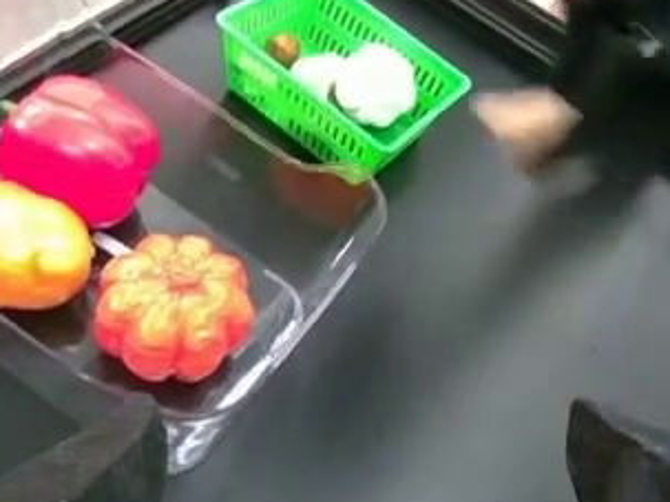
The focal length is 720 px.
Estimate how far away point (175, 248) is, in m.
0.37
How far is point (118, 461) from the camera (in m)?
0.08
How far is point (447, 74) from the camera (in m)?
0.52
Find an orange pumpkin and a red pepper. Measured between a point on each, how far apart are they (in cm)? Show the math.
Orange pumpkin: at (175, 315), depth: about 35.0 cm
Red pepper: at (76, 151), depth: about 37.5 cm
Gap across the image: about 10.3 cm
Depth gap = 37.5 - 35.0 = 2.5 cm
Straight-line distance = sqrt(gap across the image^2 + depth gap^2) = sqrt(10.3^2 + 2.5^2) = 10.6 cm
